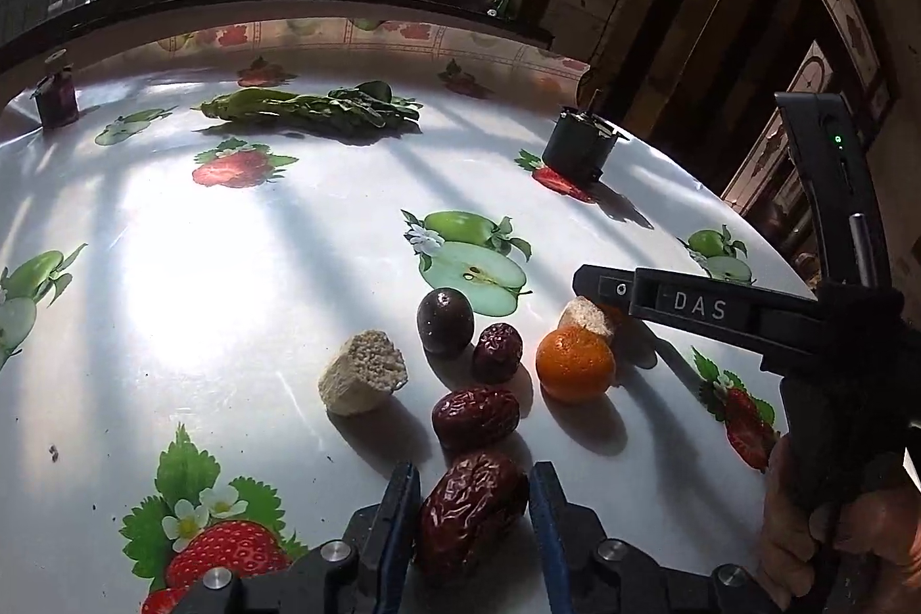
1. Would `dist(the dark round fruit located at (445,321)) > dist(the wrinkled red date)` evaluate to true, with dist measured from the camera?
yes
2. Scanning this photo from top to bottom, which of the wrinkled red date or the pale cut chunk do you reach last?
the wrinkled red date
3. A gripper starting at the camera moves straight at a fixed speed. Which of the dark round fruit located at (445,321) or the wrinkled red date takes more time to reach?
the dark round fruit
